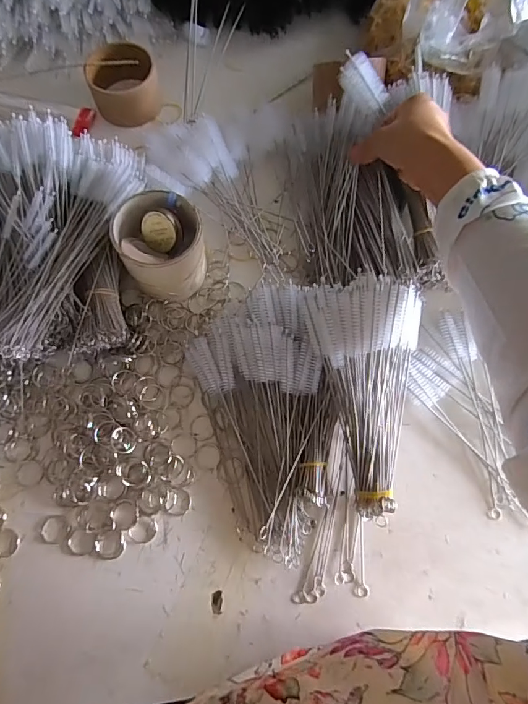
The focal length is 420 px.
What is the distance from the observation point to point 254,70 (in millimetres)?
533

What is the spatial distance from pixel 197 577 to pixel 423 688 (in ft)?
0.678

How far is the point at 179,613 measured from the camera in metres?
0.363

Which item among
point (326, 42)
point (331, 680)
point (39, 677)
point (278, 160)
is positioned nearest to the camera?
point (331, 680)

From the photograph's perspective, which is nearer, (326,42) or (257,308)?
(257,308)

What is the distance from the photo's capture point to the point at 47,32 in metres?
0.509

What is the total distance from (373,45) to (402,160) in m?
0.224

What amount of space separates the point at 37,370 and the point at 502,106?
565mm

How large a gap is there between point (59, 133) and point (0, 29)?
0.795 feet

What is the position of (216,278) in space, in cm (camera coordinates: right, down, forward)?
(-5.2, -8.1, 46.0)

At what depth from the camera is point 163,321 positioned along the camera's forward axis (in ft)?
1.426

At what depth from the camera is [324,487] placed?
0.380 m

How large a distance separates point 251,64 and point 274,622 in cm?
62.6

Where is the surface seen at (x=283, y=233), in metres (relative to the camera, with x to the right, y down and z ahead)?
(0.022, -0.131, 0.465)

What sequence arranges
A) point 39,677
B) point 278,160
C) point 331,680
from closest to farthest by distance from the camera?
point 331,680 → point 39,677 → point 278,160

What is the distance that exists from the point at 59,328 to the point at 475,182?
0.371m

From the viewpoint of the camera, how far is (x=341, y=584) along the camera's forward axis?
375mm

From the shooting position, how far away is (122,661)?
1.152 feet

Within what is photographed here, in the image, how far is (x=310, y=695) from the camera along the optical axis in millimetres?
235

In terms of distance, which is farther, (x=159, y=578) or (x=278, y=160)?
(x=278, y=160)

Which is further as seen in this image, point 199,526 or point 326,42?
point 326,42

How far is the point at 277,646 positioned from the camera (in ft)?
1.173

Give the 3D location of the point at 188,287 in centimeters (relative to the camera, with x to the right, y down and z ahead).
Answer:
(-7.7, -6.5, 42.4)
